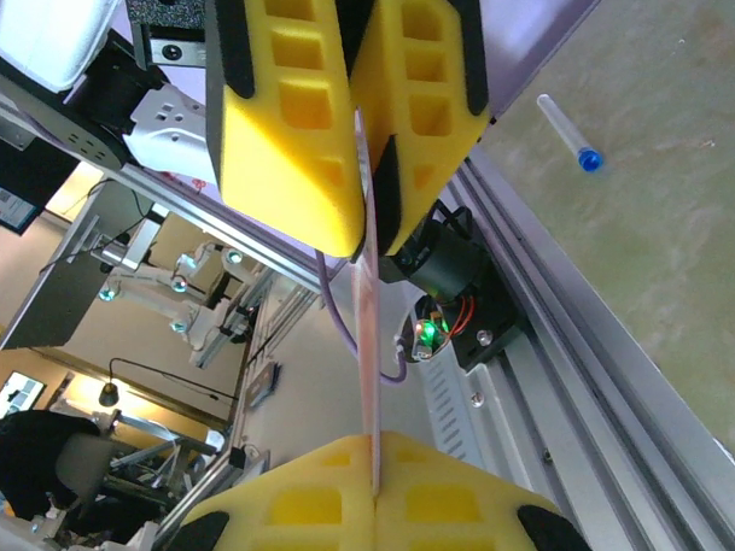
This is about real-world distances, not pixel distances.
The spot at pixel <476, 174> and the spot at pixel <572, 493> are forty-one centimetres apart.
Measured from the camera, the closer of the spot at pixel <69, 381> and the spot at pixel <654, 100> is the spot at pixel <654, 100>.
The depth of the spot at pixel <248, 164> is ten centimetres.
